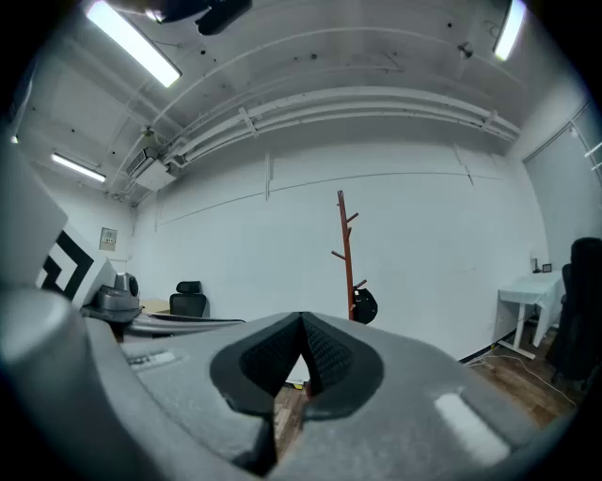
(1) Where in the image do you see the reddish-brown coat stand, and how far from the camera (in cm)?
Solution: (347, 253), 71.7 cm
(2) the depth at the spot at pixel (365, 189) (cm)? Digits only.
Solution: 122.4
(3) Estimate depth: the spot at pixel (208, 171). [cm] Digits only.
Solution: 175.9
